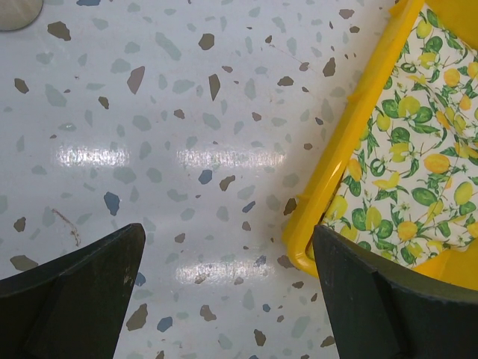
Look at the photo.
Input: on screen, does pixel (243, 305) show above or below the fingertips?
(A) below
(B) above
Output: A
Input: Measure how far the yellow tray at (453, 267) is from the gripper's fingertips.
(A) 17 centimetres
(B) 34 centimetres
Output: B
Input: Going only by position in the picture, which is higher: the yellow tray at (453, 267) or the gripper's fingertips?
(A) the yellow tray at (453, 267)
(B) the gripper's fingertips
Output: B
